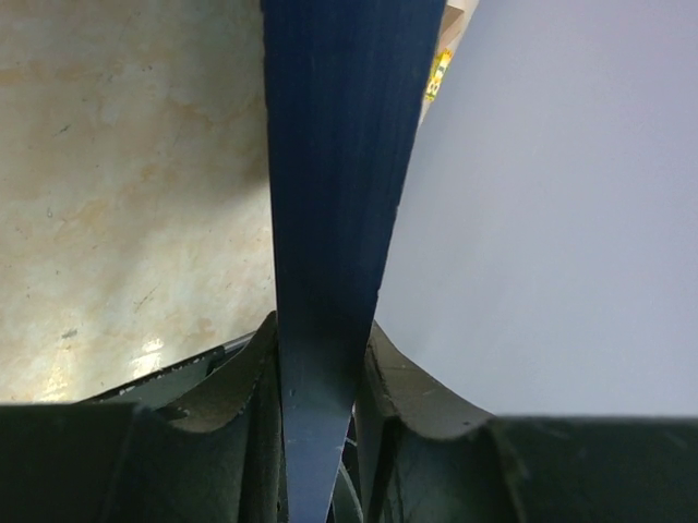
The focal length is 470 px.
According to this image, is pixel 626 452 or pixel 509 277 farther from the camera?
pixel 509 277

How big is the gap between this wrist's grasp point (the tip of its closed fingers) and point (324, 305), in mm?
50

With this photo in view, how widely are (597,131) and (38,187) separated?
725mm

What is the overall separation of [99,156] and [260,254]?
0.25 metres

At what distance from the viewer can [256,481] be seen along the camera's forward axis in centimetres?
8.9

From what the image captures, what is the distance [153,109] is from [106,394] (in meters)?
0.26

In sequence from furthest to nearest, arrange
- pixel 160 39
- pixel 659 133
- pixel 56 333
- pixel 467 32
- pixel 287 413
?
1. pixel 467 32
2. pixel 659 133
3. pixel 56 333
4. pixel 160 39
5. pixel 287 413

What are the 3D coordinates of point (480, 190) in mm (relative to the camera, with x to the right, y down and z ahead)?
(215, -118, 792)

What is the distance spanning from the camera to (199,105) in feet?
1.09

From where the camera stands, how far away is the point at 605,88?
70.4 cm

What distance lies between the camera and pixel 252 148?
412mm

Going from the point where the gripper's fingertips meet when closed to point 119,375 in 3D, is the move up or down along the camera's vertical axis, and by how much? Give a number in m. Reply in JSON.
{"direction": "down", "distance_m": 0.083}

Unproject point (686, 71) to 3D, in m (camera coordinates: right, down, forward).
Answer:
(0.461, -0.260, 0.666)

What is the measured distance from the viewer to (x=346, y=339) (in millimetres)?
108

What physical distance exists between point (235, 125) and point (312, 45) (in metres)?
0.33

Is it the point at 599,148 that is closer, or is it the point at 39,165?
the point at 39,165

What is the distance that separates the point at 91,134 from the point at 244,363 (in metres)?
0.24

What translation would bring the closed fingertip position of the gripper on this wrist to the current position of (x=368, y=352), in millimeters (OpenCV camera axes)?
(13, 2, -36)

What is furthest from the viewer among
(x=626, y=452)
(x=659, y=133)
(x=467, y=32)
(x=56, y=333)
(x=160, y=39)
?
(x=467, y=32)

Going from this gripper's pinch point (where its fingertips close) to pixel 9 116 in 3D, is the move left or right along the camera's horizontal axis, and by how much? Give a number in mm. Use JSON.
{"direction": "left", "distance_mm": 162}

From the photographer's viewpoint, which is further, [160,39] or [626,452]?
[160,39]

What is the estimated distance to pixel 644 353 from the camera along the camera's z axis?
0.72 m

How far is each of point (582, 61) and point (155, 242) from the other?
0.67 metres

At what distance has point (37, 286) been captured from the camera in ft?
0.95

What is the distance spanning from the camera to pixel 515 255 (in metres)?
0.78

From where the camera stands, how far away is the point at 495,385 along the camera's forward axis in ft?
2.69

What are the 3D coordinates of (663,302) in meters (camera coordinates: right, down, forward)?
(0.456, 0.059, 0.706)
